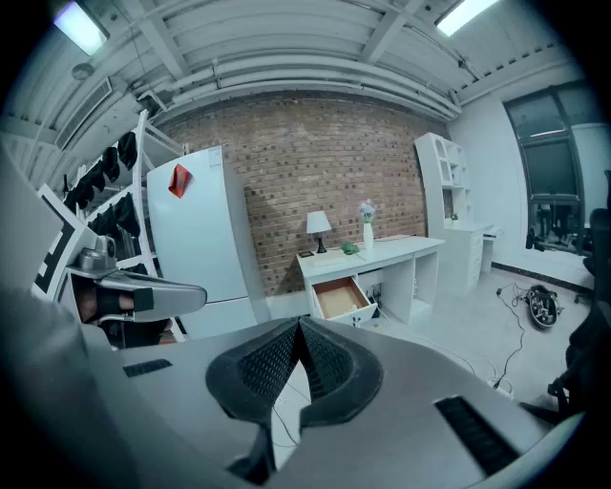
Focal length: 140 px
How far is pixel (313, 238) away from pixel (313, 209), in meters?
0.282 meters
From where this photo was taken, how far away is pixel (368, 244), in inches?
43.7 inches
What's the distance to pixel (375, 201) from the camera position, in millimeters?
1492 millimeters
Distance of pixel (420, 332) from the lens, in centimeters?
95.5 centimeters
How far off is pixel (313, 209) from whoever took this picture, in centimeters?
138.4 centimeters
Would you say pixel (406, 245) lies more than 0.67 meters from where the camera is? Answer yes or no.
Yes
